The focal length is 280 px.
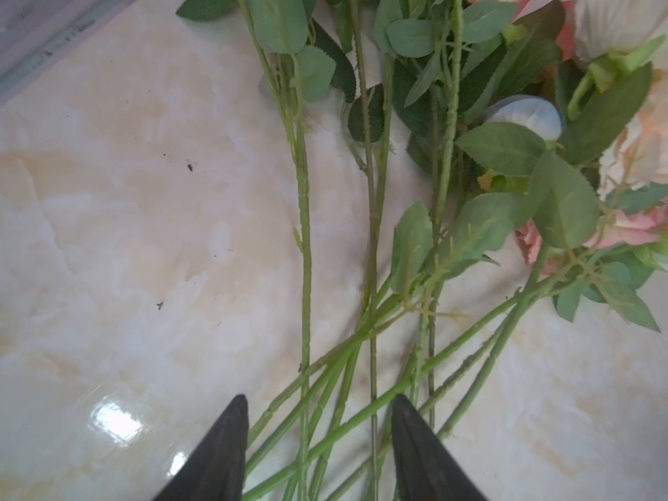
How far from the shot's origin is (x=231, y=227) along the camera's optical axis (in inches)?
7.15

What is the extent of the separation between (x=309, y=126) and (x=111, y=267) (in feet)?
0.509

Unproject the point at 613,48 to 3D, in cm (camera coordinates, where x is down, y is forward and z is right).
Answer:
(-10.7, 16.9, 15.8)

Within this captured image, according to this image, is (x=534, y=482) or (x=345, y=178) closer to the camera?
(x=345, y=178)

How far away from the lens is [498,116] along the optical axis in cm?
19.7

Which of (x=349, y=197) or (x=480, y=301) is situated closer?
(x=349, y=197)

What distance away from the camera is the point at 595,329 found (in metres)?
0.267

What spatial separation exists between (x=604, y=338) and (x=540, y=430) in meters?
0.104

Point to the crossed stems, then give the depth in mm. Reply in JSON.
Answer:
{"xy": [370, 260], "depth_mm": 205}

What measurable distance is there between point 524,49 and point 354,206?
17.2cm

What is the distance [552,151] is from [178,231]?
0.229 m

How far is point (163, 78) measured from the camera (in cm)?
17.8

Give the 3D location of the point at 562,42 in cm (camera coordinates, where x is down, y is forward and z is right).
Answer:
(-13.5, 20.3, 15.7)

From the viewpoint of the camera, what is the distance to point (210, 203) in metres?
0.179

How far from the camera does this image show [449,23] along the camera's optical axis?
18.9 centimetres

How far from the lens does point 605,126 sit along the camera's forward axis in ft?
0.549

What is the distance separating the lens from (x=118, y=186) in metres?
0.164

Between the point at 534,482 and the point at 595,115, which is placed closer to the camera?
the point at 595,115
